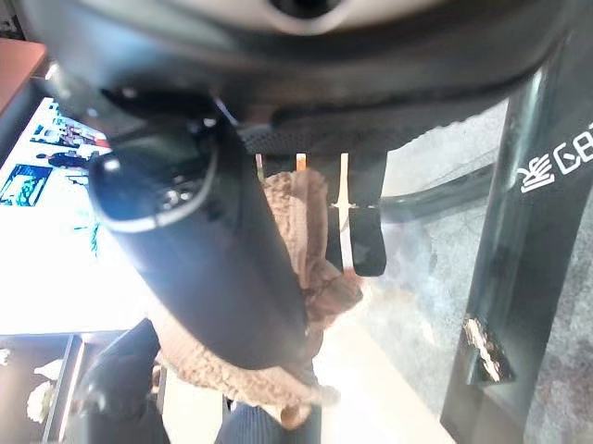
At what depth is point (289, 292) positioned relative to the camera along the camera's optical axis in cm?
9.5

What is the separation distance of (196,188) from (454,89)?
59 millimetres

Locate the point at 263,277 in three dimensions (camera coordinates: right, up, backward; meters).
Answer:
(-0.010, -0.014, -0.086)

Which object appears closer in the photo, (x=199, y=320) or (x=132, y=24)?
(x=132, y=24)

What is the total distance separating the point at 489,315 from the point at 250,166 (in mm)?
293

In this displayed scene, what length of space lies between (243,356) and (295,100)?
8.3 cm

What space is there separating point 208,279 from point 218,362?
0.128 ft

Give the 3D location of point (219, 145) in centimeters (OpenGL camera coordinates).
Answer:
(-1.8, 2.0, -6.5)

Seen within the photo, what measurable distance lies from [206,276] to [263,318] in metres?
0.026

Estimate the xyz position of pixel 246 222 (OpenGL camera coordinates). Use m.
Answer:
(-0.013, 0.002, -0.074)

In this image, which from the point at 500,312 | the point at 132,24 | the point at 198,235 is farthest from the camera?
the point at 500,312

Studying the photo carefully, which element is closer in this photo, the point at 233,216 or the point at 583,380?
the point at 233,216

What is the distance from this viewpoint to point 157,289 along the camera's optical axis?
74 mm

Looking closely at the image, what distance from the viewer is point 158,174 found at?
6.2 cm

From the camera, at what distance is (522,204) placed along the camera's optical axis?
237 millimetres

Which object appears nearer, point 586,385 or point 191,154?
point 191,154

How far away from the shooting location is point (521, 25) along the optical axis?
0.151 ft

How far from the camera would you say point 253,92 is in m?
0.059

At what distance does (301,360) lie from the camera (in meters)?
0.108

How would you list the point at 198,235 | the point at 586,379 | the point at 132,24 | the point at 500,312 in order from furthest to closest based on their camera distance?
the point at 500,312 → the point at 586,379 → the point at 198,235 → the point at 132,24

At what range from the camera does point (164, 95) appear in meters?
0.057

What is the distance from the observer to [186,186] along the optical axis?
63 millimetres

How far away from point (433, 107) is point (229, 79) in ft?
0.143
